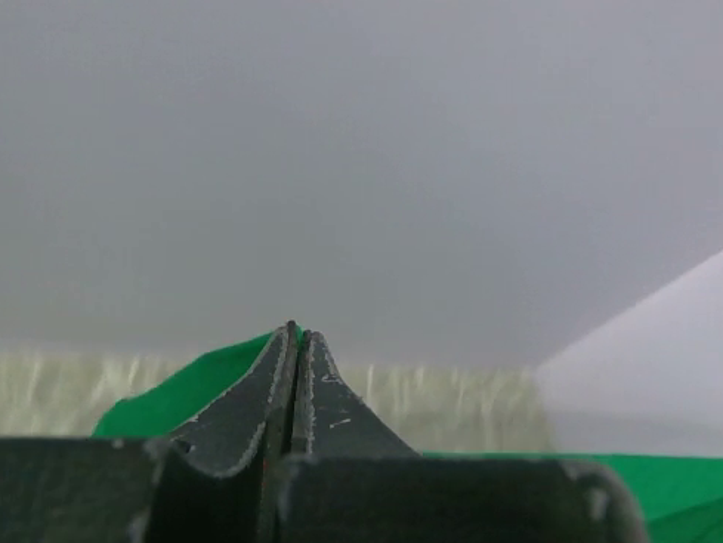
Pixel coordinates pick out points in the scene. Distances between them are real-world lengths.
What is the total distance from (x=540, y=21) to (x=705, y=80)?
20.0 cm

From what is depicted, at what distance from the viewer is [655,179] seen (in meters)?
0.635

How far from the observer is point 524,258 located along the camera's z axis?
27.71 inches

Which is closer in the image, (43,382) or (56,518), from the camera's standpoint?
(56,518)

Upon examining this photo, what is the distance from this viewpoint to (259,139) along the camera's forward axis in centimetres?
44.7

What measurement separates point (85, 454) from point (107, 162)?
43.9cm

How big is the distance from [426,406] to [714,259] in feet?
1.459

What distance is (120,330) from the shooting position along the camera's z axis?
2.014 ft

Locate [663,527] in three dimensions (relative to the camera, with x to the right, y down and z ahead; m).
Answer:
(0.233, 0.198, 0.458)

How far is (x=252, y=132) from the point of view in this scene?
0.438 metres

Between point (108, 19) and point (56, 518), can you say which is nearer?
point (56, 518)

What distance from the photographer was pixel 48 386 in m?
0.577

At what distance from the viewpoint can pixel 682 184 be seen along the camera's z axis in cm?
65.4

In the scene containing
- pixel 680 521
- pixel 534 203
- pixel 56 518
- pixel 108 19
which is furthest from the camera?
pixel 534 203

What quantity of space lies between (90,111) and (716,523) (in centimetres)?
56.7

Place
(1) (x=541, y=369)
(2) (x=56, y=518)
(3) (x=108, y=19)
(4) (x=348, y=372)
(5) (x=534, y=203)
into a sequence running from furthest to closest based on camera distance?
(1) (x=541, y=369), (4) (x=348, y=372), (5) (x=534, y=203), (3) (x=108, y=19), (2) (x=56, y=518)

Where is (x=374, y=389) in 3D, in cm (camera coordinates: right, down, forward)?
(1.8, 16.6, 81.3)

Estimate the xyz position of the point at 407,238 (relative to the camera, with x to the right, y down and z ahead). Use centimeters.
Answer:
(4.7, -3.4, 61.0)

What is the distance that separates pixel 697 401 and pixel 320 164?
64.7 cm

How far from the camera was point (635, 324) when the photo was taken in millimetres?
896

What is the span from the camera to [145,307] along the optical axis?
1.935 ft

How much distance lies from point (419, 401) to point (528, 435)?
212mm

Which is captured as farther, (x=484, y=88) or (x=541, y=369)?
(x=541, y=369)
